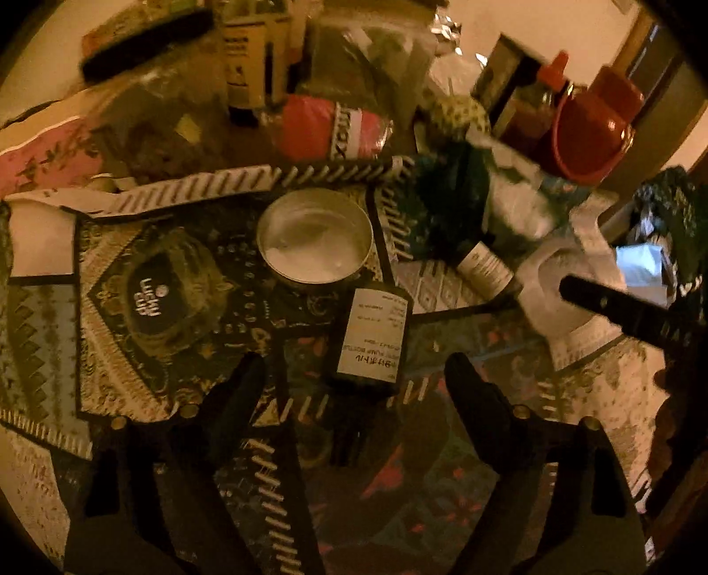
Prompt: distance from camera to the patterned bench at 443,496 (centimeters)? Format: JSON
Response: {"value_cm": 11.8}

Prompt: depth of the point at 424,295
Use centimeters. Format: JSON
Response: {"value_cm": 18.0}

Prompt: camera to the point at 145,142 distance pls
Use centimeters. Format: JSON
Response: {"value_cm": 11.2}

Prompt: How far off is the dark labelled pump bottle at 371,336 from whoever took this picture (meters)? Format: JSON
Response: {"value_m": 0.119}

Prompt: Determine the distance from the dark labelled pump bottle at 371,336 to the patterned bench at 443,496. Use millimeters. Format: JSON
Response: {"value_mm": 111}

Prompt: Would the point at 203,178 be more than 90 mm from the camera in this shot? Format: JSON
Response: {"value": true}

